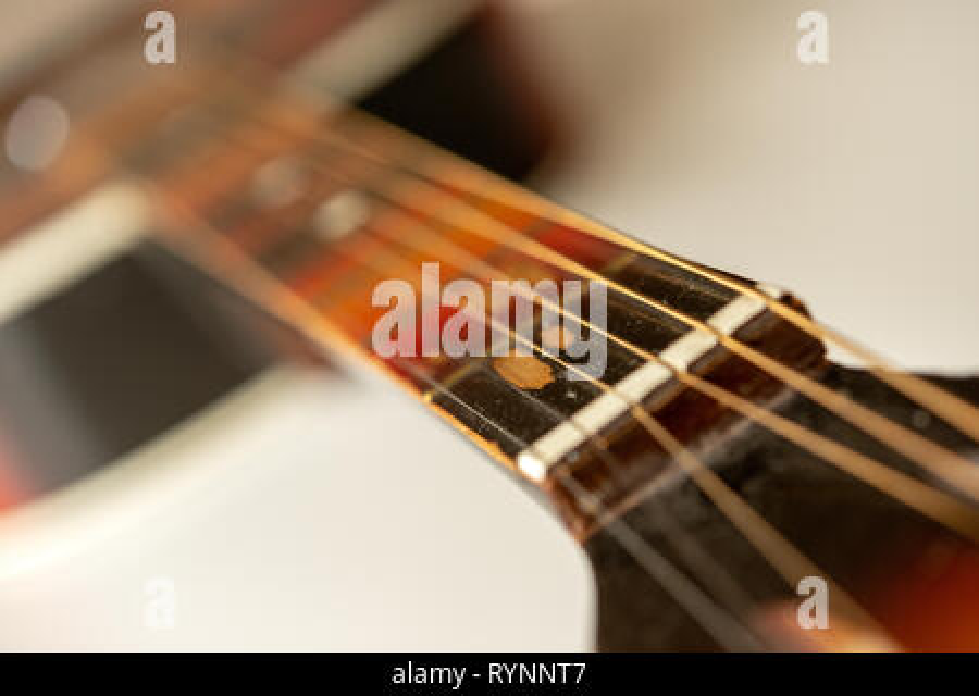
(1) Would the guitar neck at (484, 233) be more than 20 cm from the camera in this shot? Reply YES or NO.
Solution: YES
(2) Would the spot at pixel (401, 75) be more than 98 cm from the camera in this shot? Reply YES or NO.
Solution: NO
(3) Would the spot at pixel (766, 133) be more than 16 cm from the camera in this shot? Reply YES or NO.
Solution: YES
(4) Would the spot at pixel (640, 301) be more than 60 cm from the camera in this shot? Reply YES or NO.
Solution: NO
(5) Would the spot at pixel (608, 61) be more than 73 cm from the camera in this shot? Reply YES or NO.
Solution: NO
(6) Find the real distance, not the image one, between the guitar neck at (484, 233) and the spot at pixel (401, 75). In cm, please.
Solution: That's roughly 7.0 cm.
